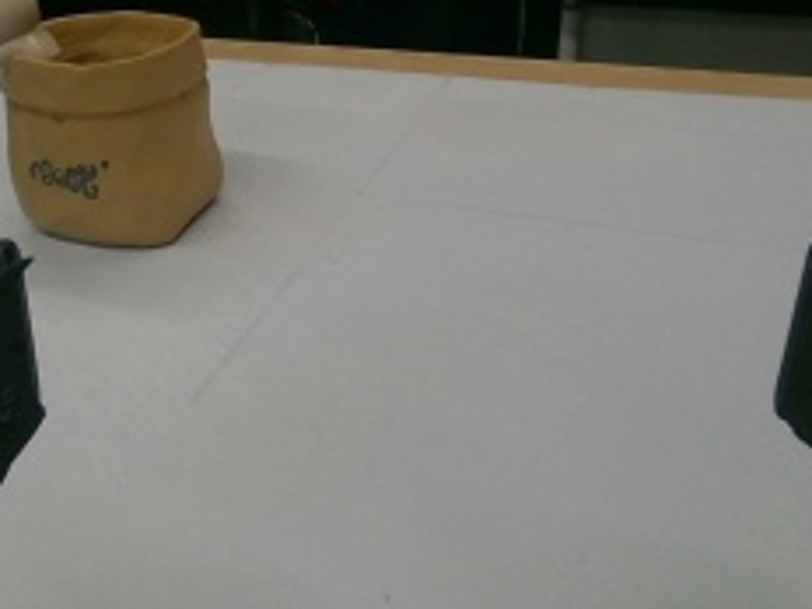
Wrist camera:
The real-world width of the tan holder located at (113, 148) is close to 8 cm.
